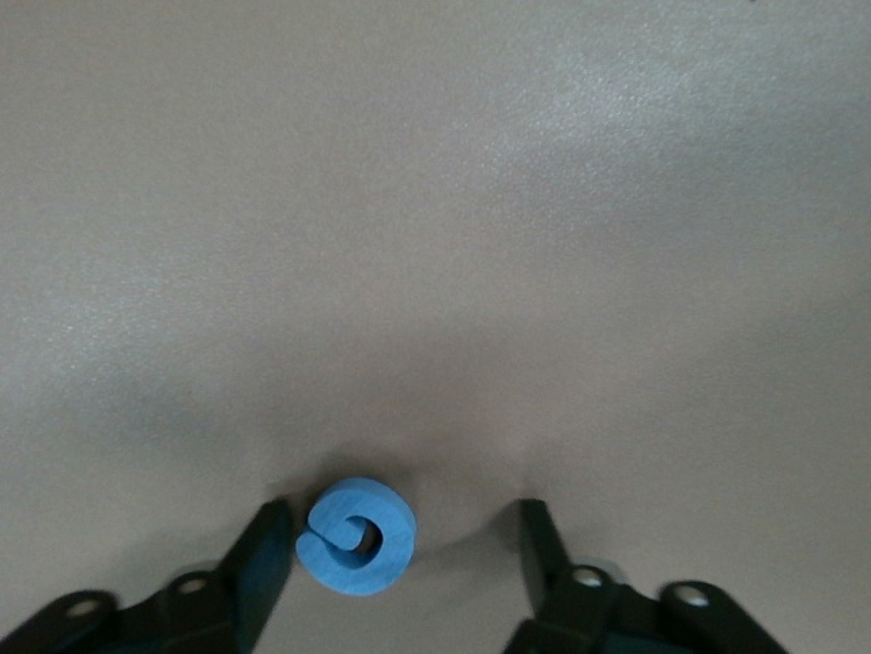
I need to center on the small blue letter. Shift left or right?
left
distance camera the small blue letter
14.6 centimeters
